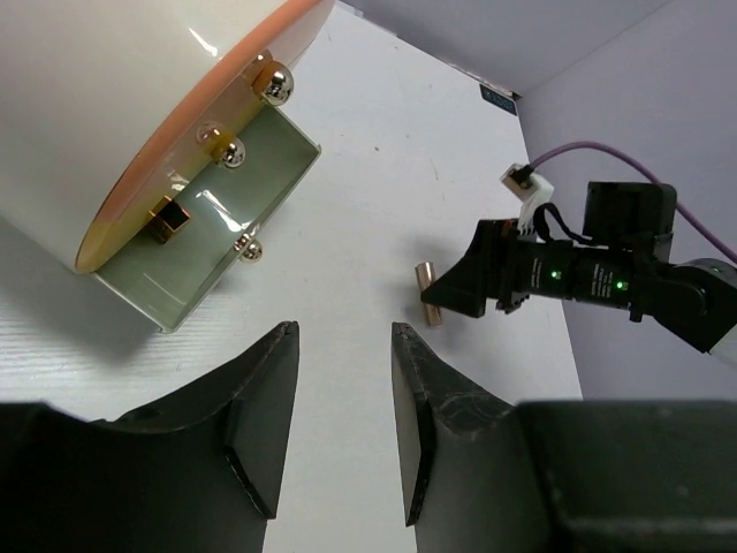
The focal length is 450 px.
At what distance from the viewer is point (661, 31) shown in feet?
2.42

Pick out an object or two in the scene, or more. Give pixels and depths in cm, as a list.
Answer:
- tube [425, 273]: 57.2 cm

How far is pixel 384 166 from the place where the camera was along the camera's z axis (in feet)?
1.96

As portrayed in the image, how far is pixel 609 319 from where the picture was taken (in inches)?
30.43

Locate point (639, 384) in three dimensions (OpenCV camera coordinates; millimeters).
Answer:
(456, 168, 729)

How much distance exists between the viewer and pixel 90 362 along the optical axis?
0.34 meters

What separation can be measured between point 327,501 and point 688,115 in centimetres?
77.2

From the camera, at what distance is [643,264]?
0.37m

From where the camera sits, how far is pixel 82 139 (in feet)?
0.59

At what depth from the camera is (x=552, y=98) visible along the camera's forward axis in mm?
884

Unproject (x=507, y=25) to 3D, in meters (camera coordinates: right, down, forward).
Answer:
(0.244, -0.423, 0.743)

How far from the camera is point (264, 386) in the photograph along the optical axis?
0.318 ft

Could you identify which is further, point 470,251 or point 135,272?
point 470,251

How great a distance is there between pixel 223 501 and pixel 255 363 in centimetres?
3.6

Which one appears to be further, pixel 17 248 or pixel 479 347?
pixel 479 347

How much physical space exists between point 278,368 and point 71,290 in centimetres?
30.9

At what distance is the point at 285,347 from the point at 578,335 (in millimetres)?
805

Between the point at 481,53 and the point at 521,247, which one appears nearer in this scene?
the point at 521,247
